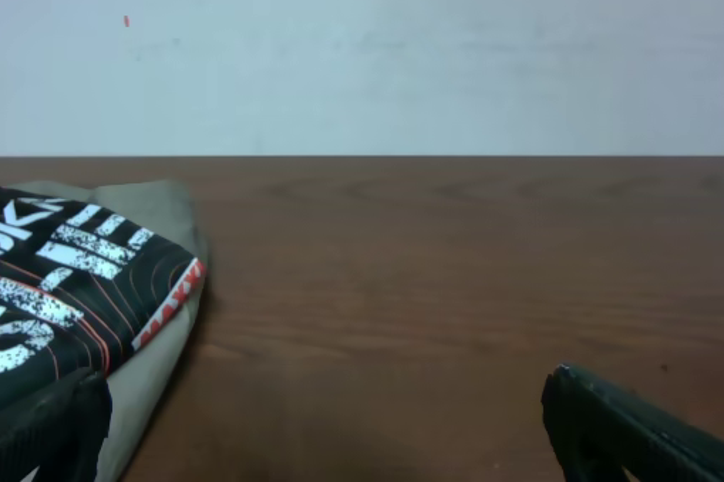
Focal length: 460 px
**Question:** Robot self-check: advance 70 millimeters in gripper direction; still short of the jersey fabric at 27,287?
[a] Yes [b] No
**Answer:** a

**Question:** You're trying to reach the jersey fabric at 27,287. Move left or right?
[a] right [b] left
**Answer:** b

